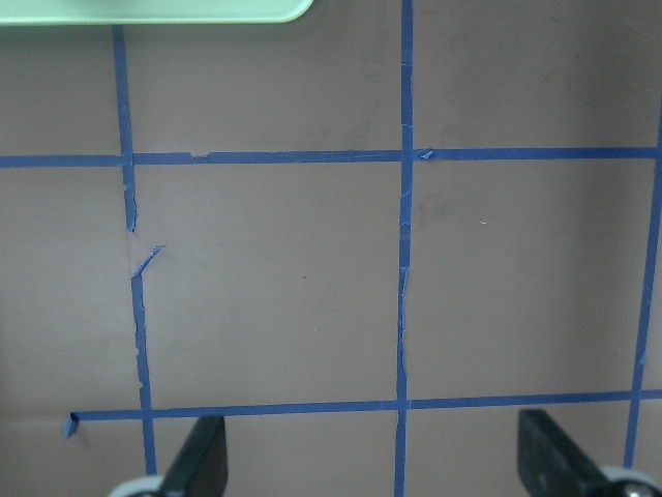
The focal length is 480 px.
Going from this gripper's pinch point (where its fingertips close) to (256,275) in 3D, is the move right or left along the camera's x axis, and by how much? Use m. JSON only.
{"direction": "left", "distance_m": 0.082}

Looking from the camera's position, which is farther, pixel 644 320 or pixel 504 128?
pixel 644 320

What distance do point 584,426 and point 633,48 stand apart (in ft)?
1.195

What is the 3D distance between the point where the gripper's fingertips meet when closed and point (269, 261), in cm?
29.1

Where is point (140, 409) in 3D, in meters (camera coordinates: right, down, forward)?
(-0.184, 0.152, 0.459)

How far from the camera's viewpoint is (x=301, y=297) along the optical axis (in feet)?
1.467

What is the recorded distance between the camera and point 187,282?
43.9 cm

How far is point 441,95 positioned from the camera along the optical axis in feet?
1.382

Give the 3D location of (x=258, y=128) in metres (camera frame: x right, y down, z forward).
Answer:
(-0.064, -0.105, 0.418)

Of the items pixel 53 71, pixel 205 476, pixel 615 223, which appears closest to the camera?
pixel 205 476

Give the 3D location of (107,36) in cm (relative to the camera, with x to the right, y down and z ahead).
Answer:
(-18.7, -17.7, 39.8)

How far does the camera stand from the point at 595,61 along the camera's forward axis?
0.423m

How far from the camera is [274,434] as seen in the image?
1.544 ft

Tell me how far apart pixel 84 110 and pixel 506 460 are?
0.519 m

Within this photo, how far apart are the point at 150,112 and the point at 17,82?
11.2 centimetres

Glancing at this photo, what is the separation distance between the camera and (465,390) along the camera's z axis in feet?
1.554

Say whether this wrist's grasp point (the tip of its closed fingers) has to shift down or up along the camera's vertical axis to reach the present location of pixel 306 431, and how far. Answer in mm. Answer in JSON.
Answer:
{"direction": "down", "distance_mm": 120}

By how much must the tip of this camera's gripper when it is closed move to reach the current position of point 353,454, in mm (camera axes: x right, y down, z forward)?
(9, 146, 319)

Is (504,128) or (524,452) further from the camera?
(504,128)

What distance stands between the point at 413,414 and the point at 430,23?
1.189 feet

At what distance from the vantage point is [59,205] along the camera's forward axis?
1.378 ft

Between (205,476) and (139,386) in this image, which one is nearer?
(205,476)

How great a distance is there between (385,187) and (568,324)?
22.5cm

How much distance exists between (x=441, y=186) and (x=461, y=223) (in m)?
0.039

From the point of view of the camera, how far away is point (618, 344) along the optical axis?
0.474 m

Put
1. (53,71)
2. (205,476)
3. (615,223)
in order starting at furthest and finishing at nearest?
1. (615,223)
2. (53,71)
3. (205,476)

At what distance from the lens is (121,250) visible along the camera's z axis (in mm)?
430
